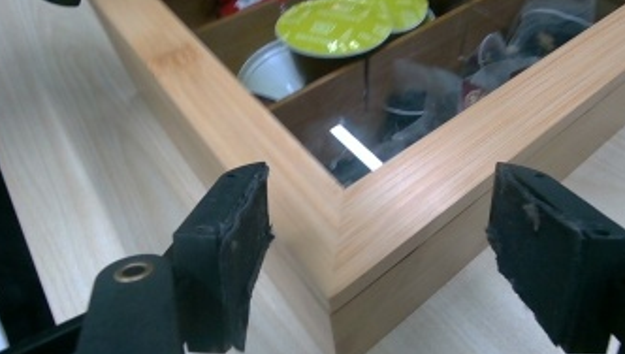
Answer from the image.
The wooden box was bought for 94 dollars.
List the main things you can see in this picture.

Wooden box, clear lid panel, green-topped pods, black gripper fingers, pale tabletop

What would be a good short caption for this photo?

Gripper at the corner of a wooden box

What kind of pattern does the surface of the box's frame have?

It has fine, straight wood grain running along each side of the frame.

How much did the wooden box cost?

The wooden box cost 94 dollars.

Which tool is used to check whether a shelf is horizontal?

A spirit level

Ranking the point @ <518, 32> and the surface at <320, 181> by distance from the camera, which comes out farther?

the point @ <518, 32>

